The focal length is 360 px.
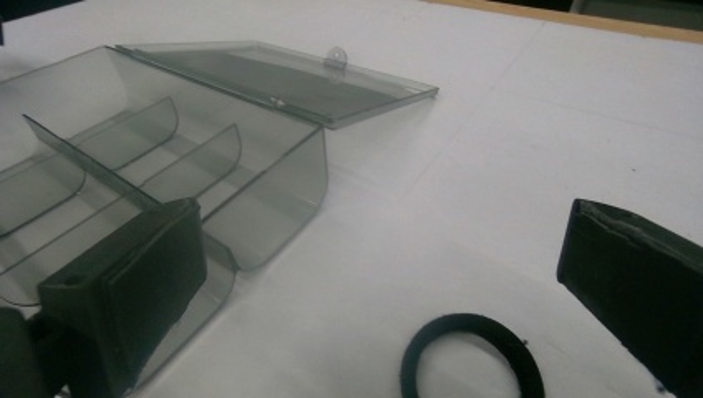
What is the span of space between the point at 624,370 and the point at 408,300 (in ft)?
0.247

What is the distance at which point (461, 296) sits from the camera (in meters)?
0.142

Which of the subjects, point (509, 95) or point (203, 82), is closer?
point (203, 82)

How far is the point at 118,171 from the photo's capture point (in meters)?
0.206

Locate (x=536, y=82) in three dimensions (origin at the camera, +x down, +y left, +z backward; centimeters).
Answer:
(-8.6, -13.6, -26.1)

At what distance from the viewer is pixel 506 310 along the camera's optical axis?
138 millimetres

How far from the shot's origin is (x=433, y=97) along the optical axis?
9.90 inches

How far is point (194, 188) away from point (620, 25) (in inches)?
16.61

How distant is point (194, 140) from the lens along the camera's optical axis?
0.223 meters

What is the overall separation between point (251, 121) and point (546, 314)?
158 millimetres

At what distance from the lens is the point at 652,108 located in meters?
0.232

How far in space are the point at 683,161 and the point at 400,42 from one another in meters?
0.222

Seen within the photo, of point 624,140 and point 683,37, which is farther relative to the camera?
point 683,37

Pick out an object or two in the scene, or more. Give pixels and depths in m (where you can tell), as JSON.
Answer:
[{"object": "white table cover", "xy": [514, 141], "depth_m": 0.212}, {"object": "black ring", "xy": [473, 359]}, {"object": "lid", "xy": [282, 78], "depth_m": 0.277}, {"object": "clear grey compartment box", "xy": [274, 199]}]

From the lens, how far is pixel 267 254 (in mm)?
156

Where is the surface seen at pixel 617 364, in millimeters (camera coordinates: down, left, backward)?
(56, -92, -123)

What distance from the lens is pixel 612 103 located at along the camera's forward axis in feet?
0.779

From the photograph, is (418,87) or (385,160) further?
(418,87)
